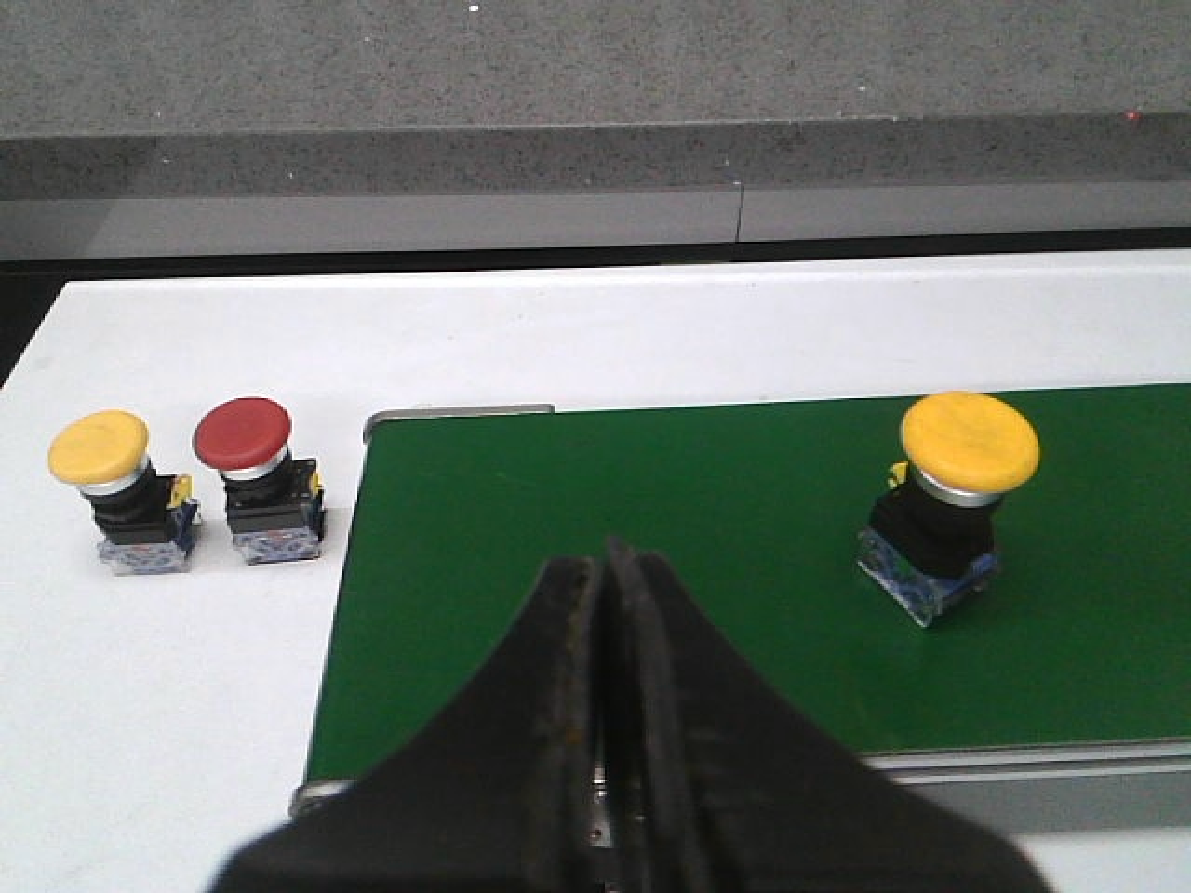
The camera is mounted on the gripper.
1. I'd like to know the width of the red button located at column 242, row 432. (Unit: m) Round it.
0.04 metres
